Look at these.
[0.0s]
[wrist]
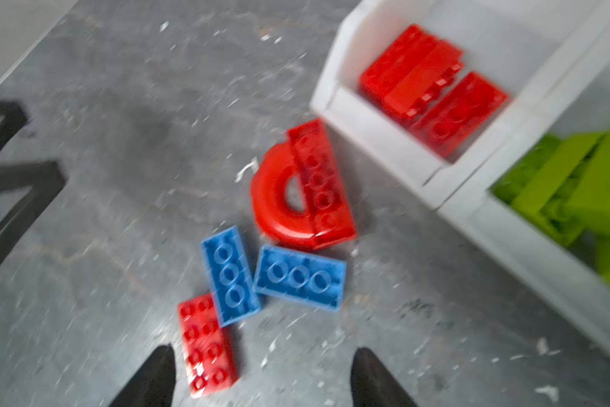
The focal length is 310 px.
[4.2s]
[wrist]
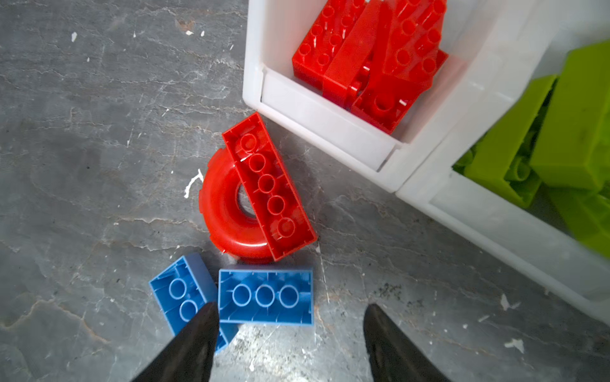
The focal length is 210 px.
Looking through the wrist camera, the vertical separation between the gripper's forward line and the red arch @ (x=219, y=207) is 4 millimetres up.
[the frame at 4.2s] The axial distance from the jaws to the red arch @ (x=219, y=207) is 79 millimetres.
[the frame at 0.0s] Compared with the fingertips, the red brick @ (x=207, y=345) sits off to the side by 40 millimetres left.
